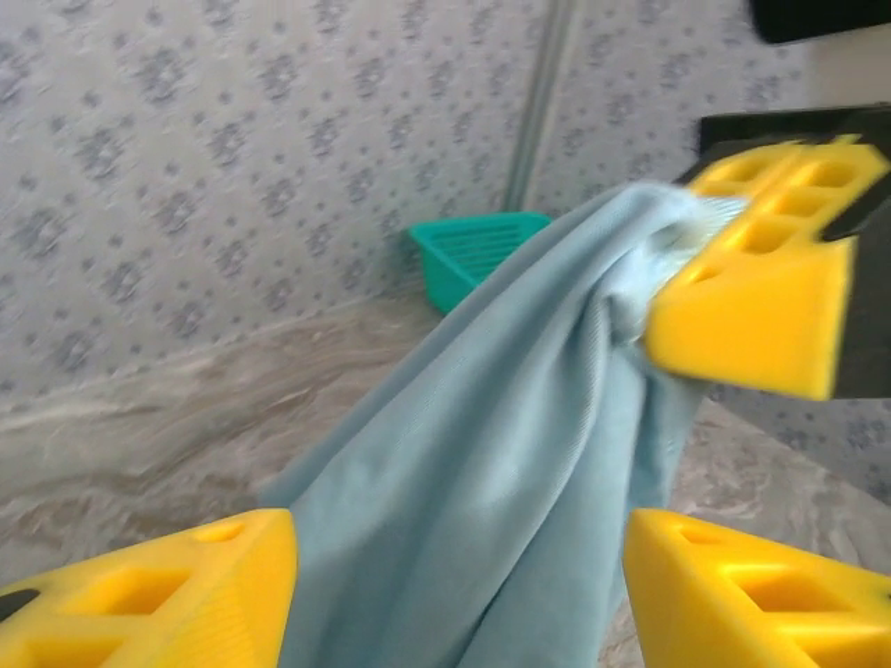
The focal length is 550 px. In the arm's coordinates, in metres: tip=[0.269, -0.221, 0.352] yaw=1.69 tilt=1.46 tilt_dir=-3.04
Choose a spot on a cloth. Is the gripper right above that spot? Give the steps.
Cloth: at (474, 459)
Where the gripper would land: (437, 629)
Gap right in the image ~ 0.003 m
Gap up in the image ~ 0.020 m
Image right, in the arm's axes = (cos(yaw), sin(yaw)) = (cos(1.69), sin(1.69)) = (-0.119, 0.993)
Image up, in the arm's axes = (-sin(yaw), cos(yaw)) = (-0.993, -0.119)
Move = gap right * image right + gap up * image up = 0.003 * (-0.119, 0.993) + 0.020 * (-0.993, -0.119) = (-0.020, 0.001) m
New position = tip + move = (0.269, -0.221) + (-0.020, 0.001) = (0.249, -0.220) m
Length of the move = sqrt((-0.020)**2 + 0.001**2) = 0.02002 m
Lined up (within 0.02 m)? 0.02002 >= 0.02, so no
